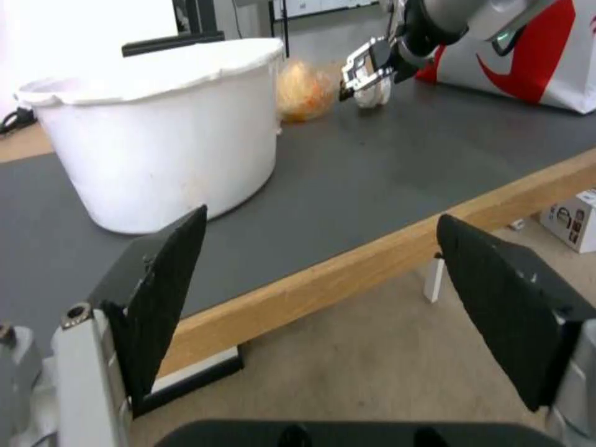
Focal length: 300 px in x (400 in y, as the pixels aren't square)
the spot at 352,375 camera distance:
98.8 centimeters
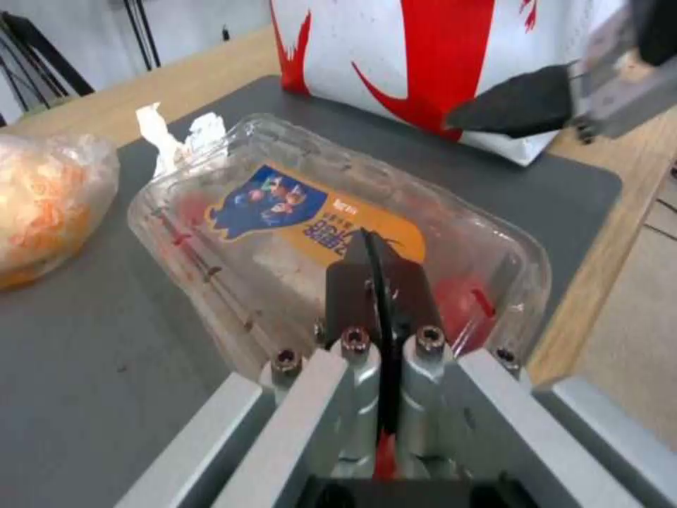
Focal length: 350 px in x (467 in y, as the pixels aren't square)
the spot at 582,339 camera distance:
14.0 centimeters
